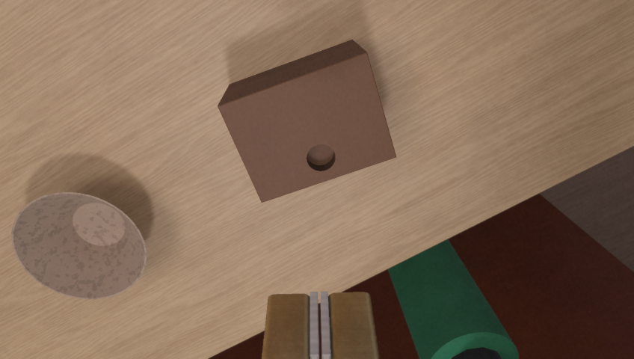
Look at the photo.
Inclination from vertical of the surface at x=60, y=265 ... 36 degrees
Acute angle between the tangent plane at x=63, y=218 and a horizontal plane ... 53 degrees
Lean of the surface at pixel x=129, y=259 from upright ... 37 degrees
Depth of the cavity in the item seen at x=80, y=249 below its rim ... 3.3 cm
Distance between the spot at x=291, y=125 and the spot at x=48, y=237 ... 21.1 cm
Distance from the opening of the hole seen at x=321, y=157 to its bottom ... 0.9 cm
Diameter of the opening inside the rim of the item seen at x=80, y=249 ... 8.8 cm
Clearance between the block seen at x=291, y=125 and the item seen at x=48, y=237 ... 9.4 cm
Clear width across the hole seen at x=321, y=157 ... 1.8 cm
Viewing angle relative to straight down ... 25 degrees
